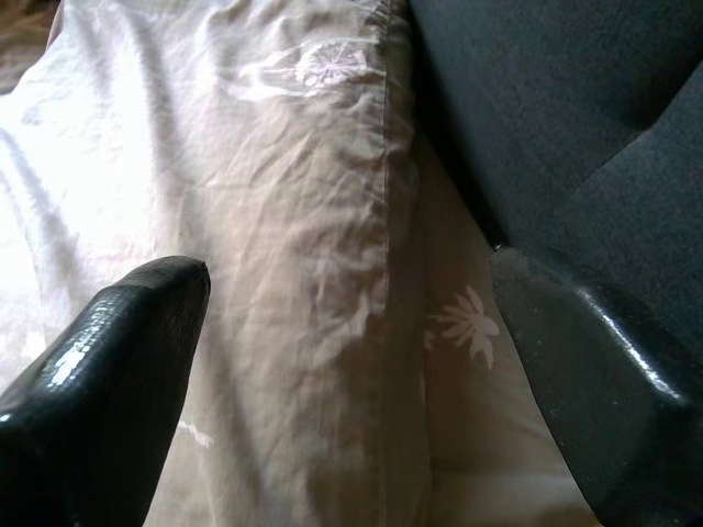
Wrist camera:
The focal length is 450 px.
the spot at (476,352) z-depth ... 14 in
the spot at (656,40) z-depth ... 8 in
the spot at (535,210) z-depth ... 13 in
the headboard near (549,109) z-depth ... 11 in
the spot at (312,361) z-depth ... 8 in
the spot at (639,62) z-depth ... 8 in
